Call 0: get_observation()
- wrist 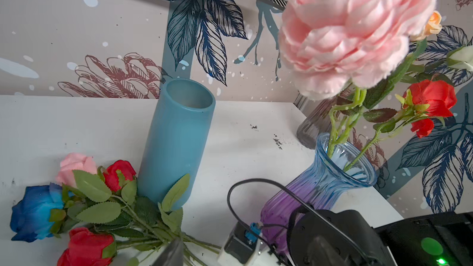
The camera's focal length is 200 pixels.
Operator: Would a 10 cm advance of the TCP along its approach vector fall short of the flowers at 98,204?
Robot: yes
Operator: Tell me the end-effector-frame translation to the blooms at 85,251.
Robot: left: 19.6 cm / down: 14.8 cm / forward: 10.1 cm
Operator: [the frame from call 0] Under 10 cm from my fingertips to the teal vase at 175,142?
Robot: no
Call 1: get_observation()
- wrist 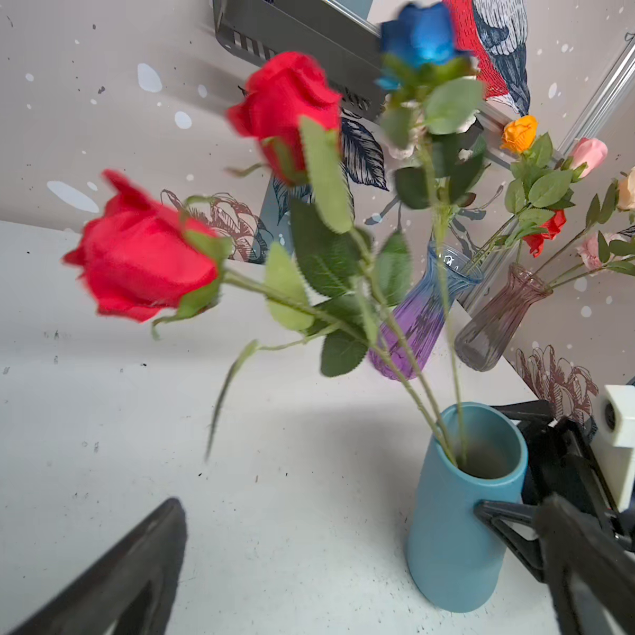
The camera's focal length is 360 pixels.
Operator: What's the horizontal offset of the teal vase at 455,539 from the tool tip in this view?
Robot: right: 7.9 cm
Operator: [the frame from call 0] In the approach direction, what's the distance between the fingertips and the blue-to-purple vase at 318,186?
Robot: 18.7 cm
